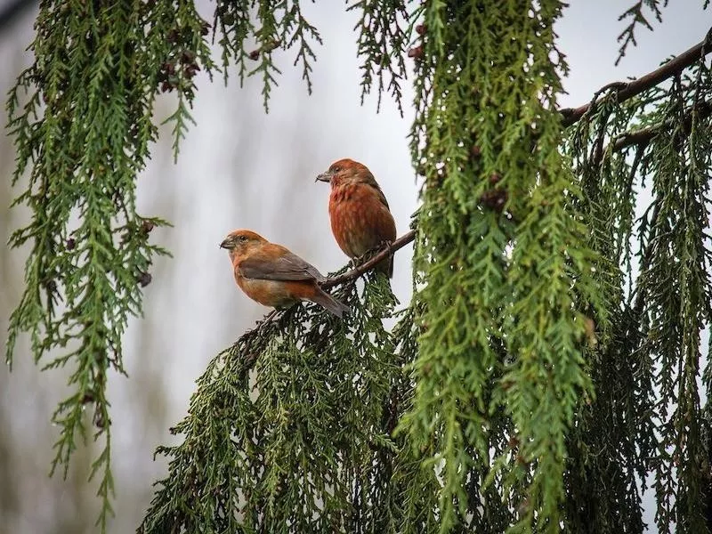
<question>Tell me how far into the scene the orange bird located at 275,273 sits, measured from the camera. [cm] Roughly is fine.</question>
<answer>about 136 cm</answer>
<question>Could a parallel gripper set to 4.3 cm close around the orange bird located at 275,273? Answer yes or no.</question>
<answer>no</answer>
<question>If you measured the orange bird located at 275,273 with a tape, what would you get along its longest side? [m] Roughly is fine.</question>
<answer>about 0.16 m</answer>
